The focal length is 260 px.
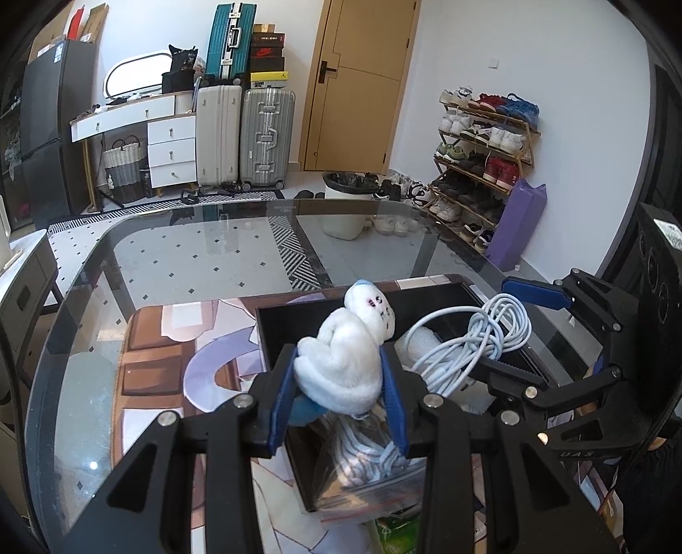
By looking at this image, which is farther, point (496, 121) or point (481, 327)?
point (496, 121)

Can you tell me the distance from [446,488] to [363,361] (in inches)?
2.48

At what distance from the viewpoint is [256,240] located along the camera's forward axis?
381 mm

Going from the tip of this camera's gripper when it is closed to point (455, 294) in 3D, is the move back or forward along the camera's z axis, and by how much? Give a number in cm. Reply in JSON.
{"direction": "forward", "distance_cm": 8.4}

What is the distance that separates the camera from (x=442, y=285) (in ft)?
0.673

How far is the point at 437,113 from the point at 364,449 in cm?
241.4

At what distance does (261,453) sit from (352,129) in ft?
8.483

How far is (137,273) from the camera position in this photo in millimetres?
272

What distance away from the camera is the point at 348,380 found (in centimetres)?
9.8

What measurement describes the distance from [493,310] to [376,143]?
2.616 metres

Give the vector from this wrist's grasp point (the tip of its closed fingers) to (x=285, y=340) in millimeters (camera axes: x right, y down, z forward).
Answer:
(-36, 3, 38)

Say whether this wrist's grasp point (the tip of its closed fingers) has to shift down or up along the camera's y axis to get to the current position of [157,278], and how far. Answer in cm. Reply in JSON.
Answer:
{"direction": "up", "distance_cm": 4.1}

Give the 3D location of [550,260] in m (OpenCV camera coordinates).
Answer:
(1.275, -0.139, 1.196)

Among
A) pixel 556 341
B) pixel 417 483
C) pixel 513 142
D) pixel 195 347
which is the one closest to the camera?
pixel 417 483

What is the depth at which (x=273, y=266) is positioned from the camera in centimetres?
33.8

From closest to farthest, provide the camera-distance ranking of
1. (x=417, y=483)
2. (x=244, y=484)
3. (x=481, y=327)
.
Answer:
(x=244, y=484), (x=417, y=483), (x=481, y=327)

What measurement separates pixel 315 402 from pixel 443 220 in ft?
6.171

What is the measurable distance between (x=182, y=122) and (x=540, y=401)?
76.18 inches

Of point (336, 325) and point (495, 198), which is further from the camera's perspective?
point (495, 198)

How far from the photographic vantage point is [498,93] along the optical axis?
3.900 ft

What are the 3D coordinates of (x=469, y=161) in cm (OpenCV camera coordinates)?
(85.2, -79.7, 142.6)

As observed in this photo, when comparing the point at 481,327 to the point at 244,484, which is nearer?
the point at 244,484

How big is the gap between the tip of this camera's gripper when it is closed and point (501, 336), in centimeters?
10.3

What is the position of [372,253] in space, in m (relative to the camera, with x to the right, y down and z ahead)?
(0.052, -0.047, 0.409)

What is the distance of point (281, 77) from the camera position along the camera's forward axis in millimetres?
1357

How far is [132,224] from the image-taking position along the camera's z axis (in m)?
0.366

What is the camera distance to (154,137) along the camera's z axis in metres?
1.194
